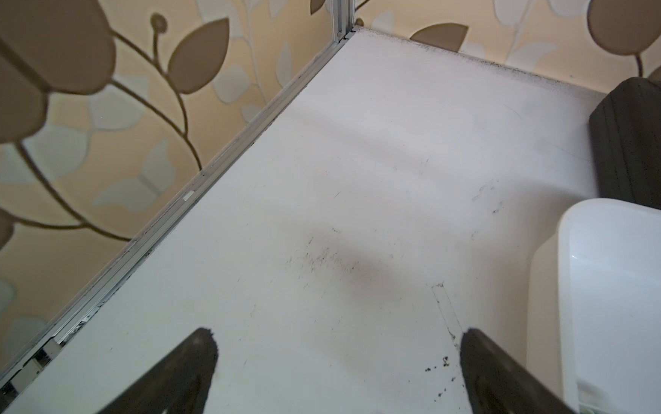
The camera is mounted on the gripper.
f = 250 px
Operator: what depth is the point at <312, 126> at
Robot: Looks like 367 millimeters.
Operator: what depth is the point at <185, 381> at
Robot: Around 82 millimeters.
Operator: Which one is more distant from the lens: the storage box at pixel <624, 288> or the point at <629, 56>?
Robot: the point at <629, 56>
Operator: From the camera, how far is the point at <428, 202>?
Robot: The camera is 293 millimeters from the point at <428, 202>.
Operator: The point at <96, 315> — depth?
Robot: It's 260 millimeters away.
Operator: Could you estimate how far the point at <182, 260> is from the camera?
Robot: Close to 281 millimeters.
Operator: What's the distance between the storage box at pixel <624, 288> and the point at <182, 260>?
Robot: About 441 millimeters.
